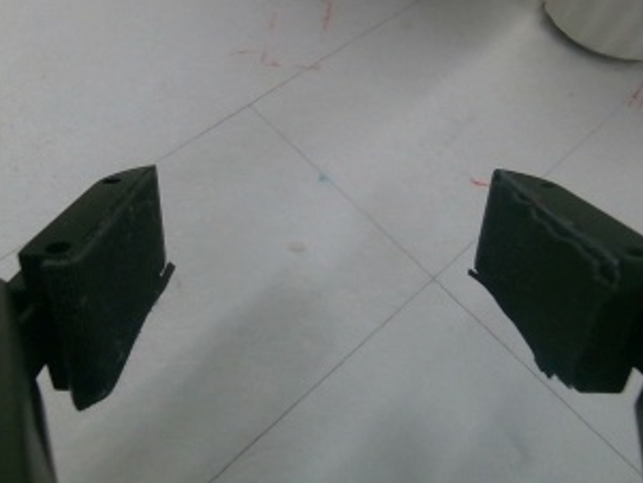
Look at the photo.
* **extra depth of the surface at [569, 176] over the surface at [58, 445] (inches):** 2.1
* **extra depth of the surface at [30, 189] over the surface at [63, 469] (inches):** 1.4
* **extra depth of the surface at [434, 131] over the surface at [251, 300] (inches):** 1.4
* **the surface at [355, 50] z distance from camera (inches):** 7.5
